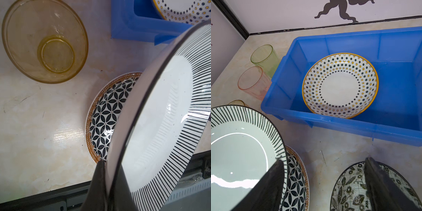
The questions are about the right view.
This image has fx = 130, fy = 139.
Relative to the gripper, where exactly is the floral bowl at pixel (351,188): left/right, above/below, ahead/behind?
[1] right: 48 mm / down: 141 mm / forward: 58 mm
[2] left: 48 mm / down: 141 mm / forward: 58 mm
[3] left: 48 mm / up: 141 mm / forward: 58 mm
[4] right: 48 mm / up: 141 mm / forward: 58 mm
-> 1
which direction should the robot hand go, and how much, to face the bin at pixel (363,34) straight on
[1] right: 108 mm / up: 67 mm
[2] left: 108 mm / up: 67 mm
[3] left: 108 mm / down: 67 mm
[4] right: 108 mm / down: 67 mm
-> 1
How far away is the green tumbler at pixel (264,57) from the hand's fingertips?
[1] 229 mm
[2] 432 mm
-> 2
Is the dotted plate at pixel (339,85) right of the gripper or left of it?
[1] left
[2] right
-> 2
